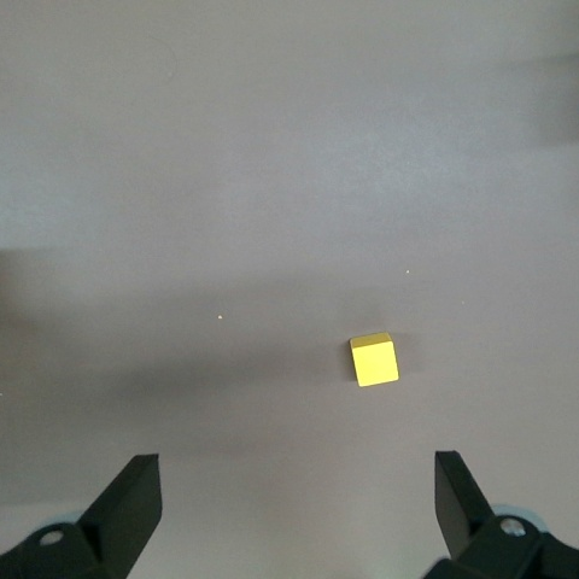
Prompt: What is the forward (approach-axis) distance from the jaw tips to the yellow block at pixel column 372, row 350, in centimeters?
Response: about 39 centimeters

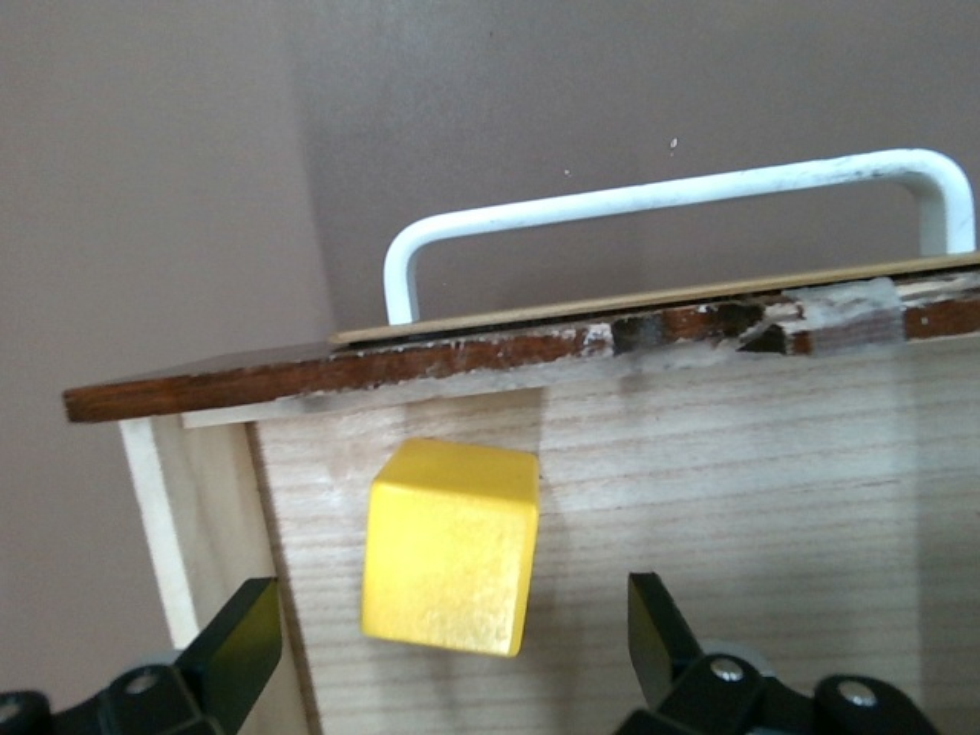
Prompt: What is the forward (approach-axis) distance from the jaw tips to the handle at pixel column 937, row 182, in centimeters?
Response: about 1 centimeter

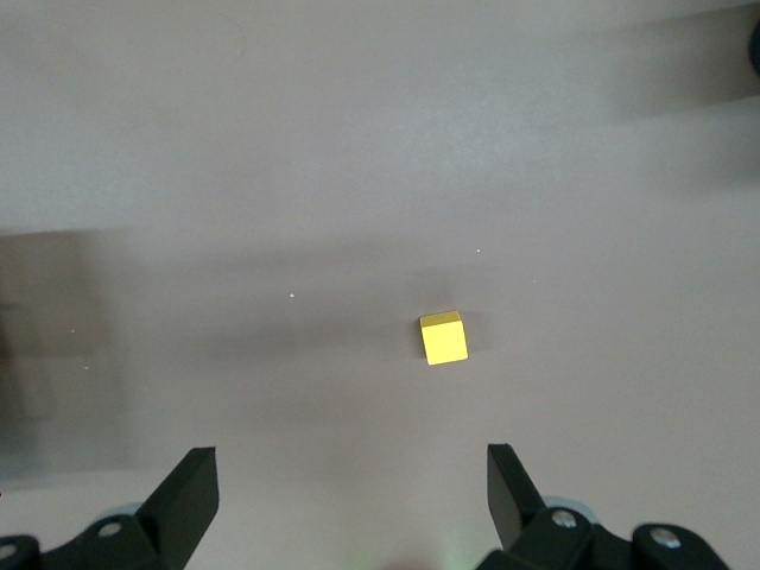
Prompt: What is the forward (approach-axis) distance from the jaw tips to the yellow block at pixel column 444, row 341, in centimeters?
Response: about 39 centimeters

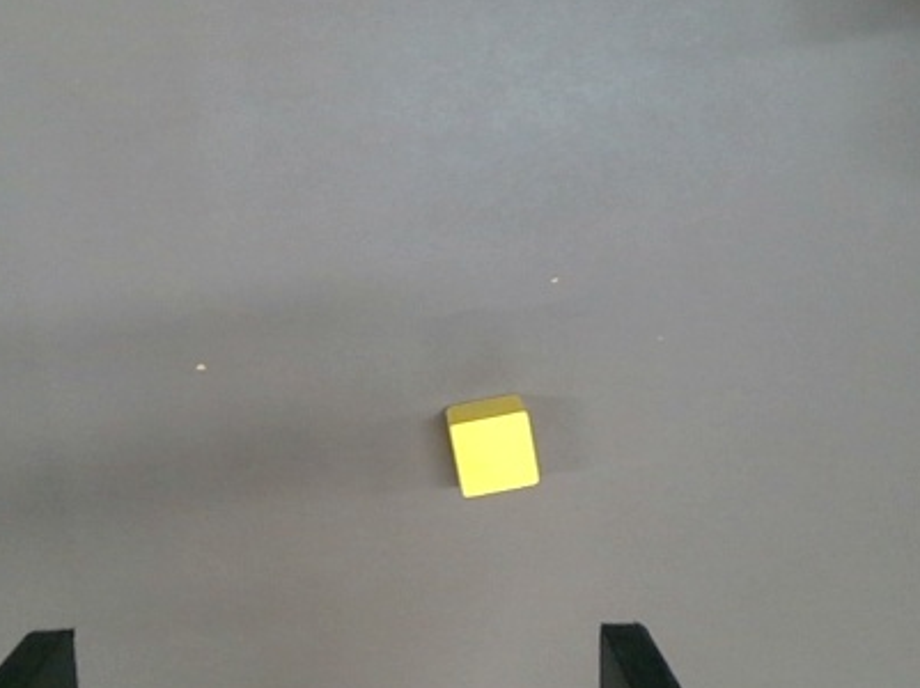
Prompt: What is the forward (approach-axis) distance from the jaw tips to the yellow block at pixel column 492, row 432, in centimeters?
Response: about 39 centimeters

